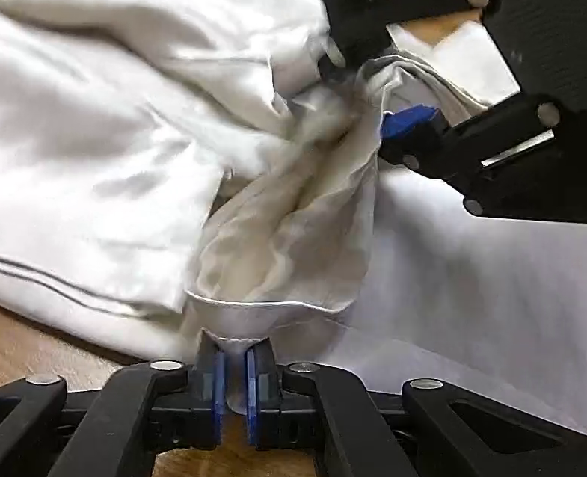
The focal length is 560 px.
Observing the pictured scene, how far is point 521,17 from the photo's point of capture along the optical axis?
0.116m

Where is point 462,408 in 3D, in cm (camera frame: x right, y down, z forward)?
(2.9, 2.9, 8.9)

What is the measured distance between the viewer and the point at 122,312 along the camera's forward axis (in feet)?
0.475

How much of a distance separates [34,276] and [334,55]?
0.389 feet

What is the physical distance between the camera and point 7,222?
147 mm

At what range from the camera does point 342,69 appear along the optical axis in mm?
185

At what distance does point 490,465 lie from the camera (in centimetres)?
6.7

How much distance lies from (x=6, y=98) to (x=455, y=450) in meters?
0.163

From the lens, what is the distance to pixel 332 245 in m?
0.161

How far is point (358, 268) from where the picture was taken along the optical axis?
0.159m

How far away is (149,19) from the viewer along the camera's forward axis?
0.642ft

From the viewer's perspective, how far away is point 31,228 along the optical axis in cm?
14.8

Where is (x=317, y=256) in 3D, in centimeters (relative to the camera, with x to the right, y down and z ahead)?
(0.7, 0.5, 15.9)

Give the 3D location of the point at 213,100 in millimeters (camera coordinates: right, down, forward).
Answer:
(-28, -49, 193)

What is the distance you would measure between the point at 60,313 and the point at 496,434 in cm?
11.2
